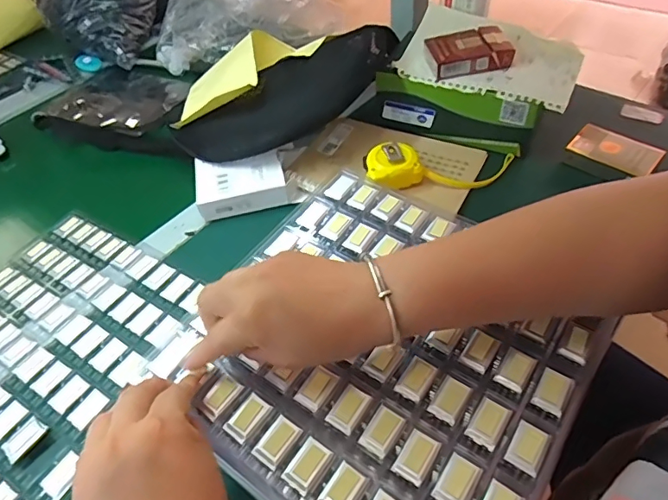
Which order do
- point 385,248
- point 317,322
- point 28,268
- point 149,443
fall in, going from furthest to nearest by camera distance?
point 28,268, point 385,248, point 317,322, point 149,443

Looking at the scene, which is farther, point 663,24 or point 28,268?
point 663,24

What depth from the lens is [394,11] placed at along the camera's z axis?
68.4 cm

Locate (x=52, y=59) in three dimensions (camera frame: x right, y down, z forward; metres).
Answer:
(-0.468, -0.318, 0.810)

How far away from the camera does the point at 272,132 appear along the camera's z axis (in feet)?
2.004

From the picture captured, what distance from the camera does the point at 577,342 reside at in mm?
346

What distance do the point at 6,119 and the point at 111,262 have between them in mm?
356

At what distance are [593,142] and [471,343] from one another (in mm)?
327

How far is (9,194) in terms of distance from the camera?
67.2 cm

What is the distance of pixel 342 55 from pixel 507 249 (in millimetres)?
392

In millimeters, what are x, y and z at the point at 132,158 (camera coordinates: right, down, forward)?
(-269, -123, 655)

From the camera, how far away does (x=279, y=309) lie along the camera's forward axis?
293 millimetres

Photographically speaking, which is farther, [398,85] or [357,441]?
[398,85]

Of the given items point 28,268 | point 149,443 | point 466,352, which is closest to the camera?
point 149,443

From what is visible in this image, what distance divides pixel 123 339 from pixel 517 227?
1.168ft

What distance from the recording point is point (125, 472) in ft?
0.826

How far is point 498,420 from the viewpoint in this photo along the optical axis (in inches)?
12.43

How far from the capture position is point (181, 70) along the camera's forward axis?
2.503ft

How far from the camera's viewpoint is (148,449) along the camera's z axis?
258 mm

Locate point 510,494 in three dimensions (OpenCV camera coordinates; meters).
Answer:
(0.103, 0.142, 0.289)

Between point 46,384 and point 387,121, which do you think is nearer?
point 46,384

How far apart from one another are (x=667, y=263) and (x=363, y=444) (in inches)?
8.51

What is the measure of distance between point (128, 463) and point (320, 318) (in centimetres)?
12.4
